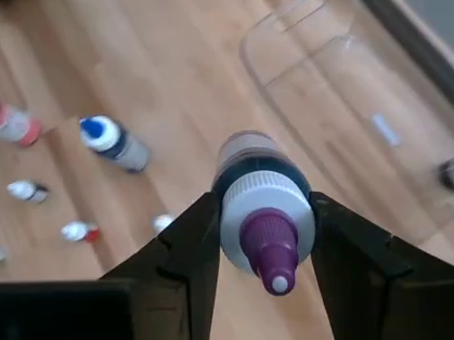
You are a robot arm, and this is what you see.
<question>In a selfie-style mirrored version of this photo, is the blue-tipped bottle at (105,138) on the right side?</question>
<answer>yes</answer>
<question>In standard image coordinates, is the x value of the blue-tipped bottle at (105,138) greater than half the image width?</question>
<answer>no</answer>
